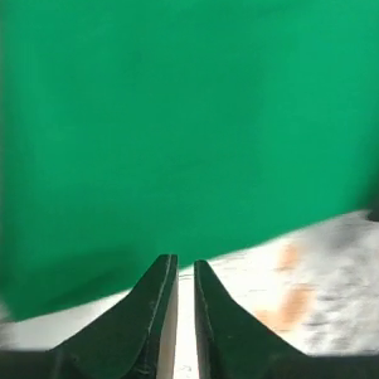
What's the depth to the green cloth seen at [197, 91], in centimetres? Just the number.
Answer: 18.4
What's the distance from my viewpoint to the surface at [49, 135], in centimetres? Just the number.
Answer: 14.4
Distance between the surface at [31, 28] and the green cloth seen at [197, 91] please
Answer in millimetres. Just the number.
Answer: 69
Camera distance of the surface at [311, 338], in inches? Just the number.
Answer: 12.4
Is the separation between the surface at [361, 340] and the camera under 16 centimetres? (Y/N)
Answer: N
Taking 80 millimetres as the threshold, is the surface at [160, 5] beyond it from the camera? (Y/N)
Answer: Y
